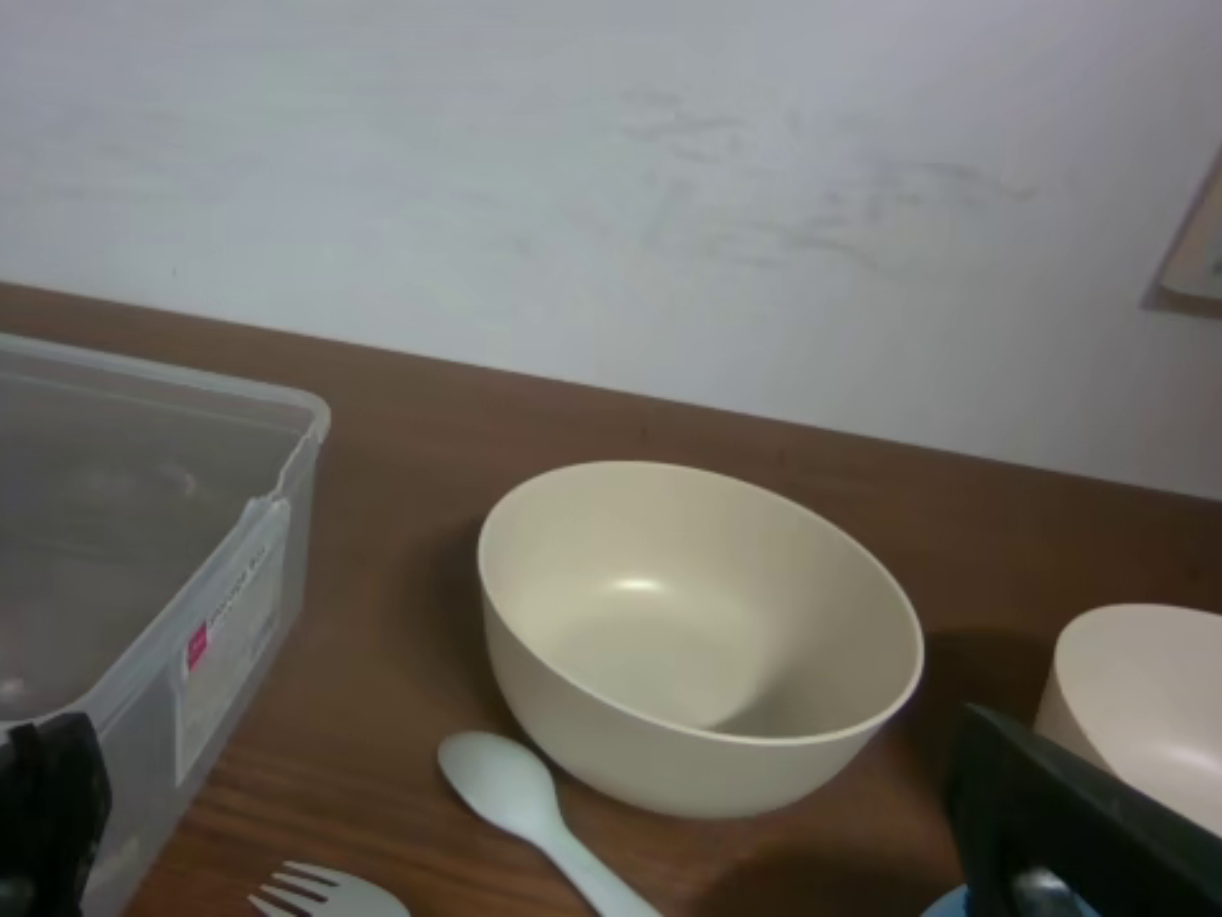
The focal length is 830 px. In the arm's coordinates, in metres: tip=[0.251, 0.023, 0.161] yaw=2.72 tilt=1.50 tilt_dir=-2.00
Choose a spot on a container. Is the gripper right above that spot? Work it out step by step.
Container: at (49, 571)
Going straight down, the gripper lands: below the picture
Error right in the picture ≈ -0.185 m
Error up in the picture ≈ 0.228 m
Picture right, in the arm's axes = (cos(yaw), sin(yaw)) = (cos(2.72), sin(2.72)) = (-0.912, 0.409)
Picture up, in the arm's axes = (-sin(yaw), cos(yaw)) = (-0.409, -0.912)
Move = error right · picture right + error up · picture up = -0.185 · (-0.912, 0.409) + 0.228 · (-0.409, -0.912) = (0.075, -0.284) m
Goal = tip + move = (0.251, 0.023) + (0.075, -0.284) = (0.326, -0.261) m
Distance to move = √(0.075² + (-0.284)²) = 0.294 m
Lined up (within 0.02 m)? 0.294 ≥ 0.02, so no
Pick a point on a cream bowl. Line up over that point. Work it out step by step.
Cream bowl: at (706, 640)
Going straight down, the gripper lands: below the picture
Error right in the picture ≈ 0.112 m
Error up in the picture ≈ 0.226 m
Picture right, in the arm's axes = (cos(yaw), sin(yaw)) = (cos(2.72), sin(2.72)) = (-0.912, 0.409)
Picture up, in the arm's axes = (-sin(yaw), cos(yaw)) = (-0.409, -0.912)
Move = error right · picture right + error up · picture up = 0.112 · (-0.912, 0.409) + 0.226 · (-0.409, -0.912) = (-0.195, -0.160) m
Goal = tip + move = (0.251, 0.023) + (-0.195, -0.160) = (0.056, -0.137) m
Distance to move = √((-0.195)² + (-0.160)²) = 0.252 m
Lined up before the move (within 0.02 m)? 0.252 ≥ 0.02, so no
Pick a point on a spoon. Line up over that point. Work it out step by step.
Spoon: at (497, 775)
Going straight down, the gripper lands: below the picture
Error right in the picture ≈ 0.017 m
Error up in the picture ≈ 0.136 m
Picture right, in the arm's axes = (cos(yaw), sin(yaw)) = (cos(2.72), sin(2.72)) = (-0.912, 0.409)
Picture up, in the arm's axes = (-sin(yaw), cos(yaw)) = (-0.409, -0.912)
Move = error right · picture right + error up · picture up = 0.017 · (-0.912, 0.409) + 0.136 · (-0.409, -0.912) = (-0.071, -0.117) m
Goal = tip + move = (0.251, 0.023) + (-0.071, -0.117) = (0.180, -0.094) m
Distance to move = √((-0.071)² + (-0.117)²) = 0.137 m
Lined up before the move (within 0.02 m)? 0.137 ≥ 0.02, so no
